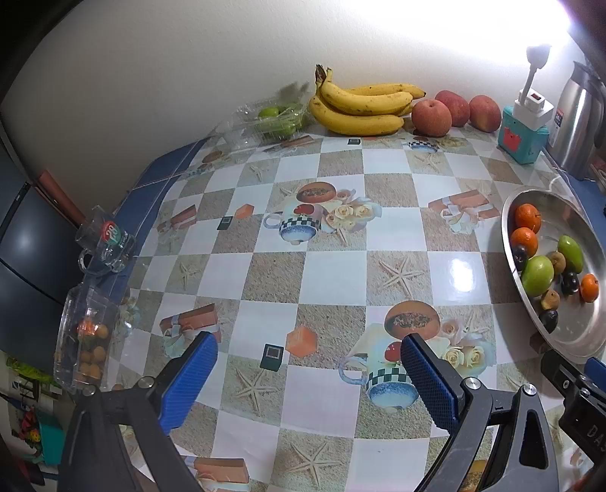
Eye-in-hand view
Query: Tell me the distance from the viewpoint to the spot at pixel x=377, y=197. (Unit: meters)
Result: Approx. 0.275 m.
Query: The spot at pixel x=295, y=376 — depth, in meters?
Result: Approx. 0.194 m.
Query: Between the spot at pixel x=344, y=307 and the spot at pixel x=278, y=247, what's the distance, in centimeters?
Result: Approx. 10.8 cm.
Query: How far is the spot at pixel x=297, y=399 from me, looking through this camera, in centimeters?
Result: Approx. 18.3 cm.
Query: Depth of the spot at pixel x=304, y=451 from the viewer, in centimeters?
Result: Approx. 15.7 cm.
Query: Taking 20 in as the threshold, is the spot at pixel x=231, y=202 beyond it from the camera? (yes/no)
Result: No.
